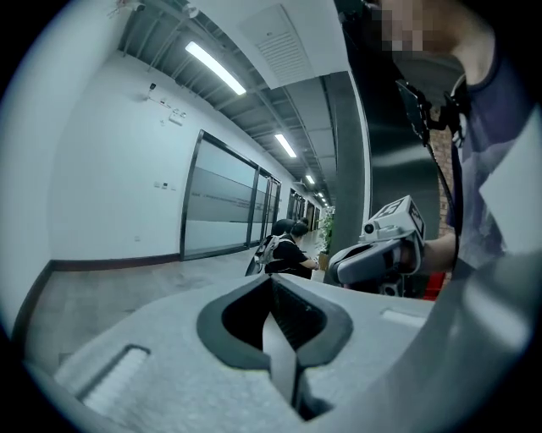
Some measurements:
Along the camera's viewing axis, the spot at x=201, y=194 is 2.52m out.
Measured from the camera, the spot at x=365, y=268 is 0.10m away.
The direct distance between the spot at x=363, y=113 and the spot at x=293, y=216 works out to 4.75m.
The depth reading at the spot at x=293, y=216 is 5.31m.
